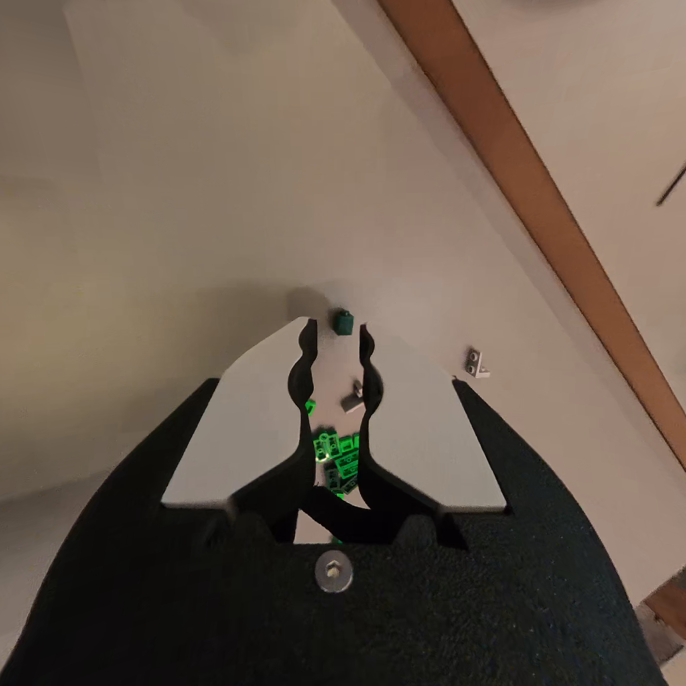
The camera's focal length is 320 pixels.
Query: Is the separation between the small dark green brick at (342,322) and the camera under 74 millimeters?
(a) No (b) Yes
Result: a
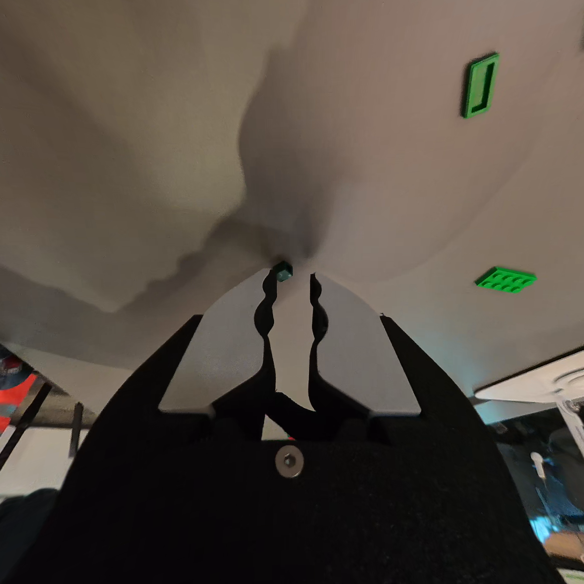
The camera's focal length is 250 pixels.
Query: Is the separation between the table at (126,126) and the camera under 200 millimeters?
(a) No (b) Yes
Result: b
